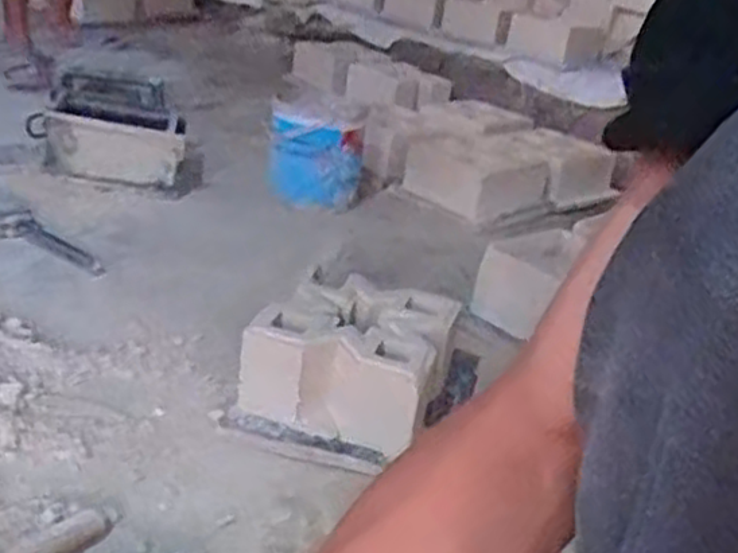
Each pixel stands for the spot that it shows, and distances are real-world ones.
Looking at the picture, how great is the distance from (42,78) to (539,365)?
6.730 ft

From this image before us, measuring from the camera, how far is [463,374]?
1151 mm

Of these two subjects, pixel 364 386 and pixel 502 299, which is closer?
pixel 364 386

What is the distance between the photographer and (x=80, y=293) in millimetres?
1208

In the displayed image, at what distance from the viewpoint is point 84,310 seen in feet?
3.821

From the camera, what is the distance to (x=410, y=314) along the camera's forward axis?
1.068m

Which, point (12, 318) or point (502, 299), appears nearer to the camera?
point (12, 318)

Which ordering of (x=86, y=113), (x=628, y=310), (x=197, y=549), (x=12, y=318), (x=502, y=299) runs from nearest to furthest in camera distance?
(x=628, y=310)
(x=197, y=549)
(x=12, y=318)
(x=502, y=299)
(x=86, y=113)

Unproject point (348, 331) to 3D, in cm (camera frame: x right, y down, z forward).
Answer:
(-2.3, 6.2, 101.9)

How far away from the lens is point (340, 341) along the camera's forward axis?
99.6 centimetres

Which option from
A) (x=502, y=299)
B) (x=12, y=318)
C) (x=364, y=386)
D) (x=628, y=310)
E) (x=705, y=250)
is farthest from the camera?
(x=502, y=299)

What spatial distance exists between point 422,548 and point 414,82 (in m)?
2.489

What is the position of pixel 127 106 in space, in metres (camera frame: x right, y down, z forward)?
(-0.476, -0.334, 1.798)

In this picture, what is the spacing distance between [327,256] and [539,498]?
1.157 meters

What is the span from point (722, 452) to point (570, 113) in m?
2.581

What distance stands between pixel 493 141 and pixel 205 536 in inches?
56.00

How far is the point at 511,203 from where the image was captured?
6.091 feet

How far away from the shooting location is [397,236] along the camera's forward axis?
5.271 feet

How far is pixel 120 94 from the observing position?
5.951 feet

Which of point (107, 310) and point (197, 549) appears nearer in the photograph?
point (197, 549)

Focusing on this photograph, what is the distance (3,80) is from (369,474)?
1561 millimetres

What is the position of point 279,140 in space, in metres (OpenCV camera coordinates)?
(-0.168, -0.256, 1.710)

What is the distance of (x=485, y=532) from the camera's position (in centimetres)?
34.8
